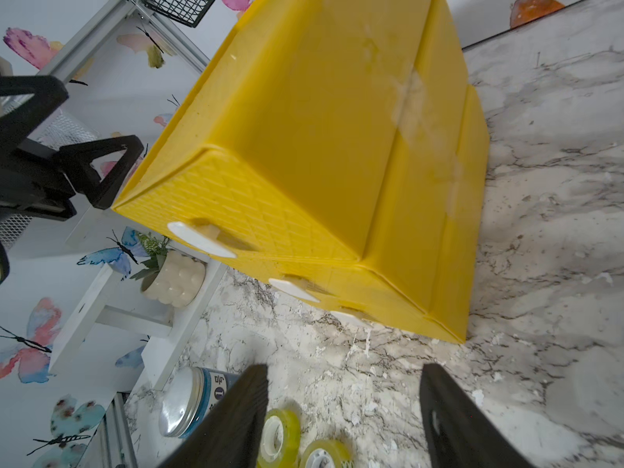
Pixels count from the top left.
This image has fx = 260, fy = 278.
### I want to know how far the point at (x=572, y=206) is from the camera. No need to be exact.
19cm

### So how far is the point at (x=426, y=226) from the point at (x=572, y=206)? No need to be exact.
15cm

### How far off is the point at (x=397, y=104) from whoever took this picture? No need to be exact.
13cm

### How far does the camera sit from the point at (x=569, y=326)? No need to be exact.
16cm

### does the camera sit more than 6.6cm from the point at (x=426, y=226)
yes

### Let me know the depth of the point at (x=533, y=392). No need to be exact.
16cm

